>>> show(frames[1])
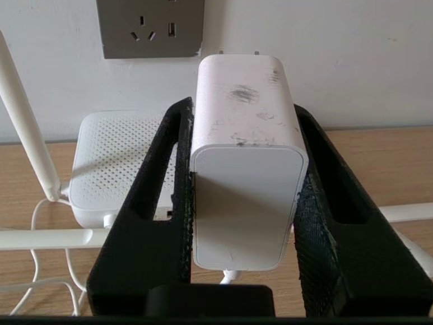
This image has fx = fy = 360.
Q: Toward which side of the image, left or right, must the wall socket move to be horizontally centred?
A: Right.
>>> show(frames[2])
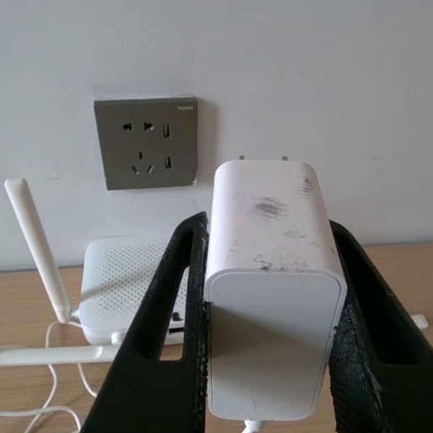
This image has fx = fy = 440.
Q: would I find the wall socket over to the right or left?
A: Left.
